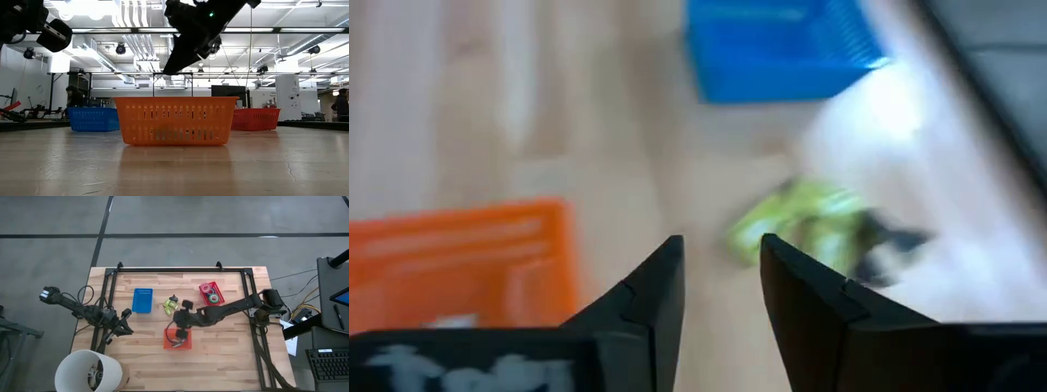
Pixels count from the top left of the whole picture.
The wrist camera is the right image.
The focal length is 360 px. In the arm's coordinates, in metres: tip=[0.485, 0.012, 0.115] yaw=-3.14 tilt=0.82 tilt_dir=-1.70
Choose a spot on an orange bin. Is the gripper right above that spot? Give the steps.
Orange bin: at (453, 267)
Going straight down, the gripper lands at: (685, 313)
Offset right in the picture ≈ -0.133 m
Offset up in the picture ≈ 0.018 m
Picture right, in the arm's axes = (cos(yaw), sin(yaw)) = (cos(-3.14), sin(-3.14)) = (-1.000, -0.002)
Picture up, in the arm's axes = (-sin(yaw), cos(yaw)) = (0.002, -1.000)
Move = offset right · picture right + offset up · picture up = -0.133 · (-1.000, -0.002) + 0.018 · (0.002, -1.000) = (0.133, -0.018) m
New position = tip + move = (0.485, 0.012) + (0.133, -0.018) = (0.618, -0.006) m
Distance to move = √(0.133² + (-0.018)²) = 0.134 m
Lined up (within 0.02 m)? 0.134 ≥ 0.02, so no
